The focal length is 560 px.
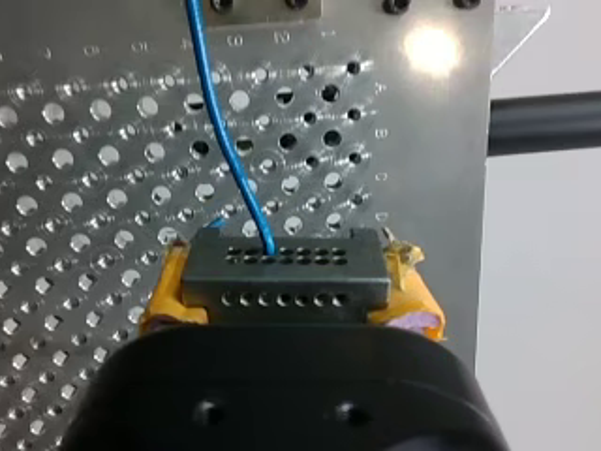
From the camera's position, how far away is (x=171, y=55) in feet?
0.786

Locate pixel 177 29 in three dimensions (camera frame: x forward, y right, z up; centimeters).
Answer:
(23.7, -5.2, 8.2)

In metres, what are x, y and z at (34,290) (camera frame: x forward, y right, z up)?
(0.267, -0.128, -0.031)

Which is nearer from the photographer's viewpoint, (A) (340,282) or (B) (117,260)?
(A) (340,282)

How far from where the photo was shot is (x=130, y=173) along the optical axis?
25.4cm

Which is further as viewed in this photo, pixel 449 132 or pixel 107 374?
pixel 449 132

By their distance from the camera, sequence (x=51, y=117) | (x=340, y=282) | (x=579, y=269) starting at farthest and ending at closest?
(x=579, y=269) → (x=51, y=117) → (x=340, y=282)

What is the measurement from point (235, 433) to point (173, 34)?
20.3cm

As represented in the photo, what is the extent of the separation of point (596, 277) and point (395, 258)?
265 millimetres

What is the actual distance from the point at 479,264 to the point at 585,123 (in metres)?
0.092

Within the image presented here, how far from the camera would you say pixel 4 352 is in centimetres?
27.6

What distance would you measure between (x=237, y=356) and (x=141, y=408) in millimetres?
15

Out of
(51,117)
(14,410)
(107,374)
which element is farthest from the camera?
(14,410)

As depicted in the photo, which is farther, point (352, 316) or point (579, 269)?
point (579, 269)

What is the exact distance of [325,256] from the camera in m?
0.126

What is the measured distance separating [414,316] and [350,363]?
40 millimetres

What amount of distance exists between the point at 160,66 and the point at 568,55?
0.668 feet

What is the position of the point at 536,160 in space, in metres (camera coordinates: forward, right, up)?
(0.311, 0.128, 0.035)

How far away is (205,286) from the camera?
0.390ft

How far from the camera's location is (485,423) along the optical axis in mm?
74

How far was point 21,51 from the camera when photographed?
9.18 inches

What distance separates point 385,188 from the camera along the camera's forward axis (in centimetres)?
26.9

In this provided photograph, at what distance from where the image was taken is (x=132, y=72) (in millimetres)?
240
